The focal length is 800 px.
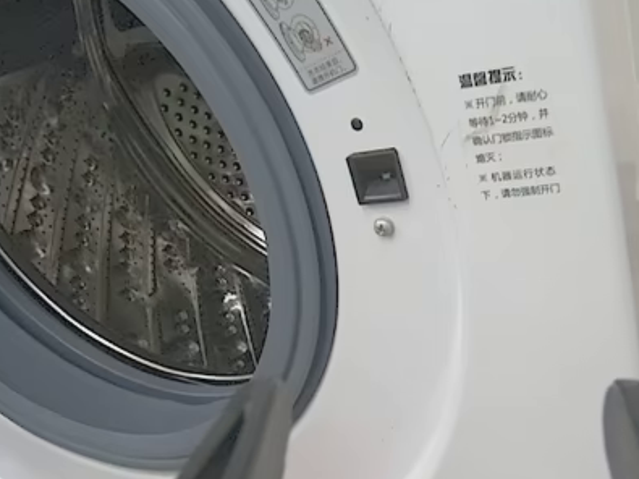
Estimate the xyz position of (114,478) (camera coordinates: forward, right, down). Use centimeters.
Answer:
(48.5, -12.2, 14.3)

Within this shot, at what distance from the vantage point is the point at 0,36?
2.039 ft

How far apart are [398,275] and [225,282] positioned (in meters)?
0.417

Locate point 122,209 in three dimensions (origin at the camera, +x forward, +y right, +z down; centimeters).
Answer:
(71.0, -16.8, -2.5)

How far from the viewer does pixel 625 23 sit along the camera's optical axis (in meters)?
0.241

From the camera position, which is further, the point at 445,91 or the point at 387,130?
the point at 387,130

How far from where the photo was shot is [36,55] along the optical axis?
0.661 m

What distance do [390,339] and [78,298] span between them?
317mm

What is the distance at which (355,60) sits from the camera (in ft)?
0.924

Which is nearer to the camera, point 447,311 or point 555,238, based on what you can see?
point 555,238

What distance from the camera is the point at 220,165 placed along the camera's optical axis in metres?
0.744

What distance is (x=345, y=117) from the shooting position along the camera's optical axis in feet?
0.968

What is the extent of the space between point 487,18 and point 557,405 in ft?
0.480

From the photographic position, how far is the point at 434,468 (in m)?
0.336

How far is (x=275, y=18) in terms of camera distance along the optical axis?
28.9cm

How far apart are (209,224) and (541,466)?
48.1cm

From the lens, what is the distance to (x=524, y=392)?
0.295m

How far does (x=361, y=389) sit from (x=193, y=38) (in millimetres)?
165

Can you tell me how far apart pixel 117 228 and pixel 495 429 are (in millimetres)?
469

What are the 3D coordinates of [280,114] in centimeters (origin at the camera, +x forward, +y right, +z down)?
(30.9, -1.4, -4.8)
